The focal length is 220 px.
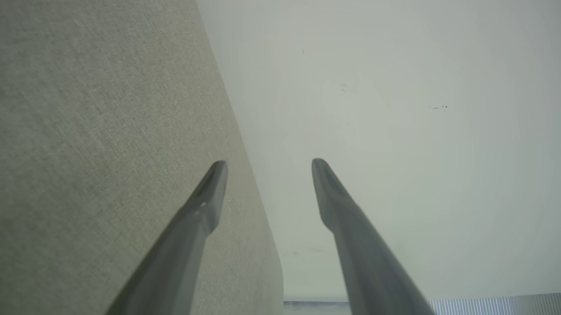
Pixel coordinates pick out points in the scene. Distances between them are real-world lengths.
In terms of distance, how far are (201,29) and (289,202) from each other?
2.093ft

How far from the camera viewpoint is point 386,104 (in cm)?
58.7

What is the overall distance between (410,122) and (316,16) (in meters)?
0.391

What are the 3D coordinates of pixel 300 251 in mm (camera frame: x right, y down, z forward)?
(100, 462, 983)

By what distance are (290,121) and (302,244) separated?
0.600 metres

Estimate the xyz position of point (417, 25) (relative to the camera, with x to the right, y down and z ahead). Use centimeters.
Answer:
(31.7, -29.0, 48.1)

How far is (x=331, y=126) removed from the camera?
0.630 metres

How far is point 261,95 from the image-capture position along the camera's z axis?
0.590 meters

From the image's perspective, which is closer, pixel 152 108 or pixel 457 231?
pixel 152 108

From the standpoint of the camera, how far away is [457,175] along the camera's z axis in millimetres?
701

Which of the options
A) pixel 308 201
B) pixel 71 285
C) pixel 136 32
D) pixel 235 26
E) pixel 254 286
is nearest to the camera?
pixel 71 285

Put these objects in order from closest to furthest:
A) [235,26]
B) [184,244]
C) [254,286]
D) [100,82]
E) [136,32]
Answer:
[184,244]
[100,82]
[136,32]
[254,286]
[235,26]

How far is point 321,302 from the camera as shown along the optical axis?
1.255 m

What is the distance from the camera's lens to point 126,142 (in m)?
0.165

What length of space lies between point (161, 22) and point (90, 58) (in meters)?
0.110

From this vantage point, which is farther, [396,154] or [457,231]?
[457,231]

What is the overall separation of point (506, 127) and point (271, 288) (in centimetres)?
79.9

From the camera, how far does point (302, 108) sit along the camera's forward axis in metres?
0.605

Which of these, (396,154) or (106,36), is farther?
(396,154)

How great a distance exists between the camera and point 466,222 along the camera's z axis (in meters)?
0.819

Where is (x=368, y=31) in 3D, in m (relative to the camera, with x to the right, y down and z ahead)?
(0.209, -0.280, 0.494)

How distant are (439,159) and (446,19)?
40.6cm

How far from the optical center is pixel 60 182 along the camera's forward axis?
0.120 m
